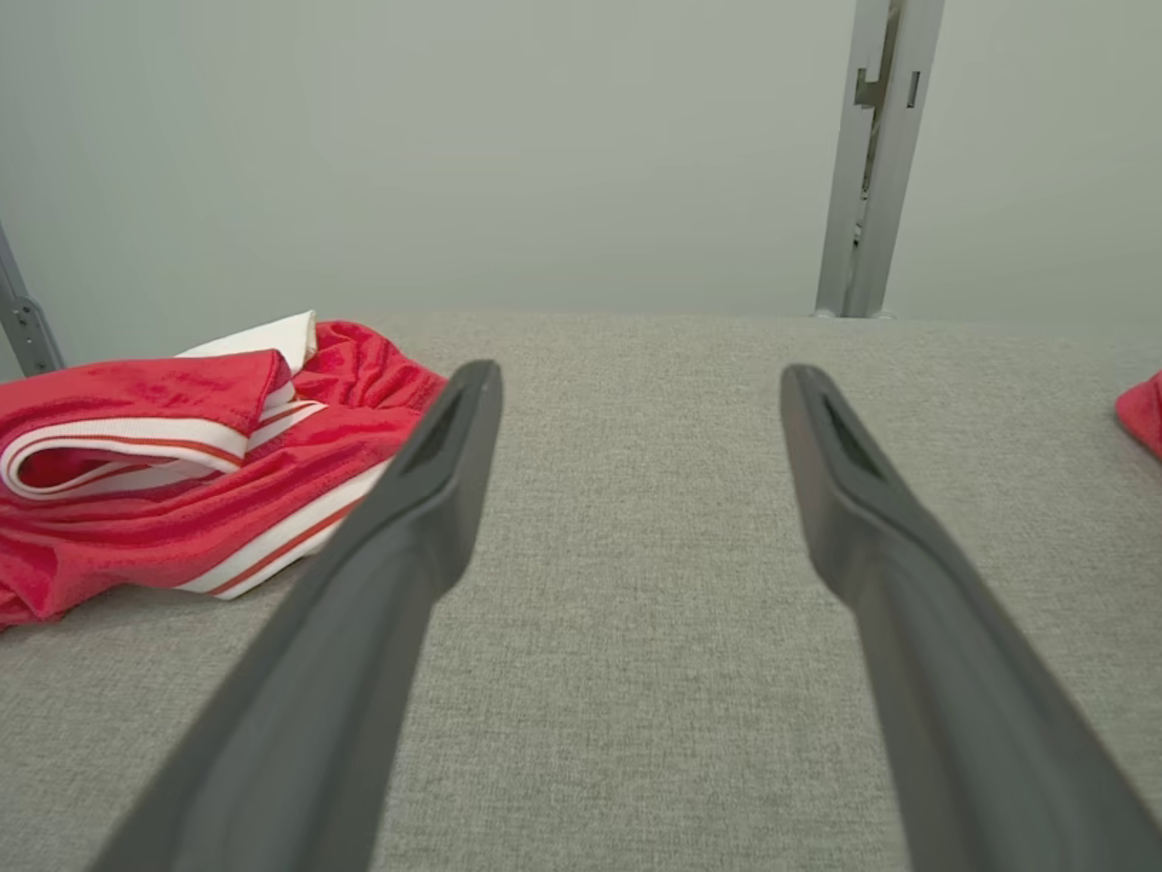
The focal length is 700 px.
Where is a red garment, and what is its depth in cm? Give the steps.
Location: (140, 472)
Edge pixels: (149, 360), (199, 590)
Size in the image = sqrt((199 - 149)^2 + (590 - 360)^2) = 235 px
Actual size ≈ 9.3 cm
Distance = focal length * actual size / size in the image = 700 * 9.3 / 235 = 27.7 cm
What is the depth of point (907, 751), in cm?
6.5
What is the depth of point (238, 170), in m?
0.748
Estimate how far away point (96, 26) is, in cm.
68.4
